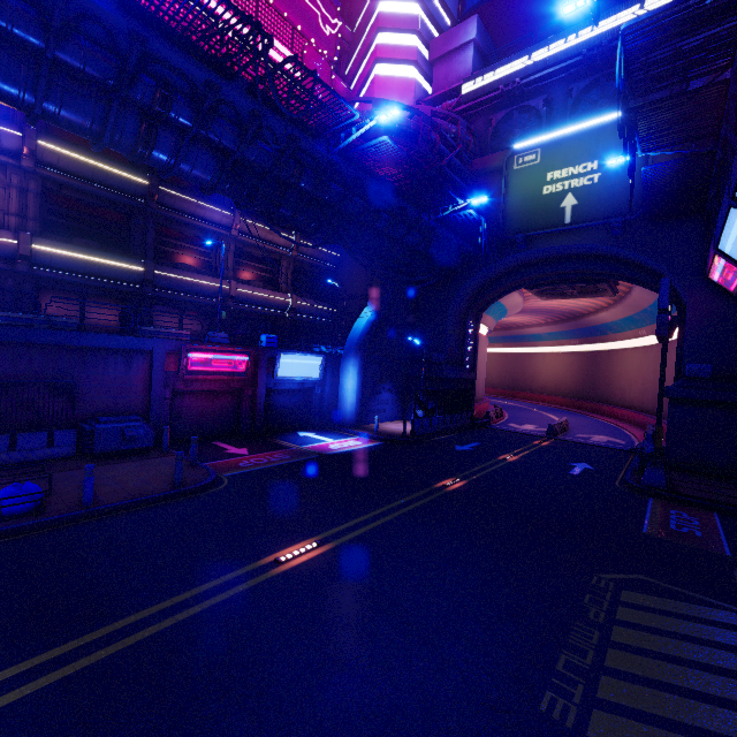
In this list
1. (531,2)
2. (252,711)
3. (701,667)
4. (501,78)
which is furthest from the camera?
(531,2)

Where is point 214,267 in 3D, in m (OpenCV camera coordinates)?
(-10.20, -6.68, 24.44)

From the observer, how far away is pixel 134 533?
8.73 meters

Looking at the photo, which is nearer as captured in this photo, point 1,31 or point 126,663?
point 126,663

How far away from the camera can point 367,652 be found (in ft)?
18.4

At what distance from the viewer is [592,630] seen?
6.41 m

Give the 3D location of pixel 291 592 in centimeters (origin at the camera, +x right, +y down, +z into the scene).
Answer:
(-144, 421, 692)

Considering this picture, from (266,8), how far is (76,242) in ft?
64.8

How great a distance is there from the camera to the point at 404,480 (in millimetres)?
14047

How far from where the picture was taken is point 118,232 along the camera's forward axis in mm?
20250

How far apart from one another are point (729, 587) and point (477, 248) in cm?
2120

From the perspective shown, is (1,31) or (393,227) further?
(393,227)

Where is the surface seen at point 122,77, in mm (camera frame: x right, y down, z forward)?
(-6338, -7496, 9500)

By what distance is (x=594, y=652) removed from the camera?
5906 mm

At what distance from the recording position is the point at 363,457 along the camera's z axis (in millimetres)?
17047

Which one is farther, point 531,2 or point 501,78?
point 531,2

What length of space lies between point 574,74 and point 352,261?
19.1 metres

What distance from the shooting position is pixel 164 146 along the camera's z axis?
11836 mm

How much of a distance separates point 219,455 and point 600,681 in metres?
14.4

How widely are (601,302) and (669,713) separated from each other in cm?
3819

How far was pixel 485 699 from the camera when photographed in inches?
194

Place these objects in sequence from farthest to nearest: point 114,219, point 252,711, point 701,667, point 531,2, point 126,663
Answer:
point 531,2
point 114,219
point 701,667
point 126,663
point 252,711

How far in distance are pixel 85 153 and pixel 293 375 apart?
48.9 feet
